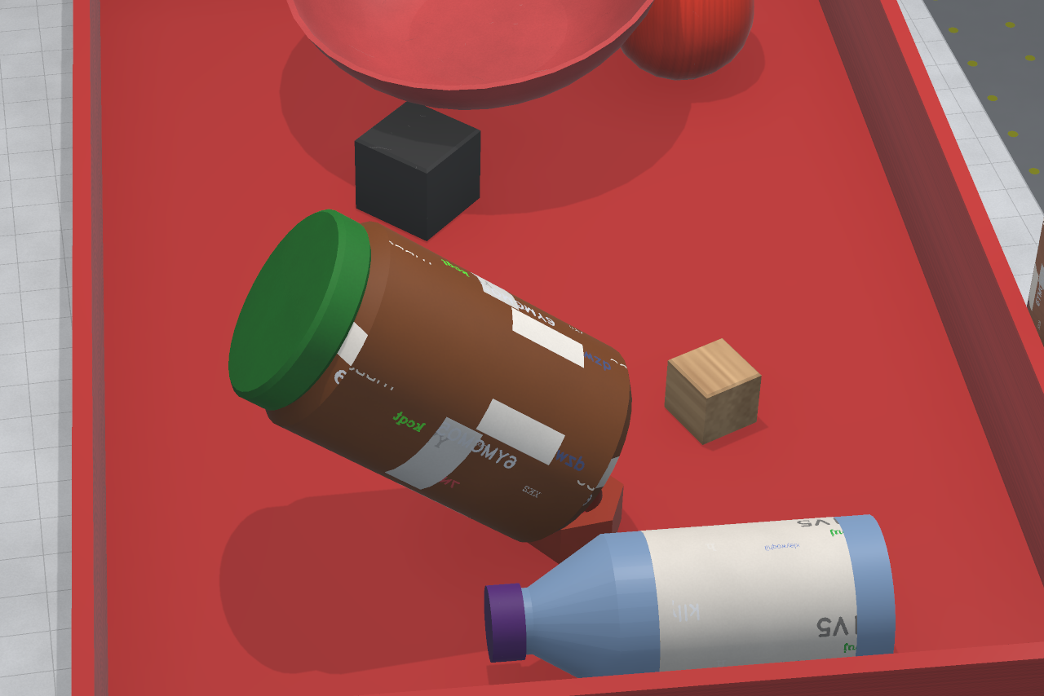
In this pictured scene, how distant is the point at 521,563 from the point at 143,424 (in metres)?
0.185

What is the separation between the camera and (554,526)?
105.2 cm

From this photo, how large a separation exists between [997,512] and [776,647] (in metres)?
0.164

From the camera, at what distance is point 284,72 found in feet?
4.492

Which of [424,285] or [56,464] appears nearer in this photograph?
[424,285]

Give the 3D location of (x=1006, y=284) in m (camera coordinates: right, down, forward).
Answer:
(0.207, -0.027, 1.136)

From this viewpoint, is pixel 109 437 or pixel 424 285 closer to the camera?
pixel 424 285

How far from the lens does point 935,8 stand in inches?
99.82

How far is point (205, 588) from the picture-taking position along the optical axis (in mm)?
1088

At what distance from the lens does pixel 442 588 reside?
109.0 centimetres

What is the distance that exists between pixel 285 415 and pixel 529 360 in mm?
96

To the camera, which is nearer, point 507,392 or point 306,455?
point 507,392

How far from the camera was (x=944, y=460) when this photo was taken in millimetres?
1157

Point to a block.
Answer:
(712, 391)

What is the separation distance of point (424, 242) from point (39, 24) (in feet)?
0.910

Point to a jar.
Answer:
(431,376)

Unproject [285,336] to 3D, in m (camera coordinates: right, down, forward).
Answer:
(-0.090, -0.004, 1.004)

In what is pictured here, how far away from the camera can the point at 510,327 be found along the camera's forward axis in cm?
102.9

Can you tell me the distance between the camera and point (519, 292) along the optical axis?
1.238m
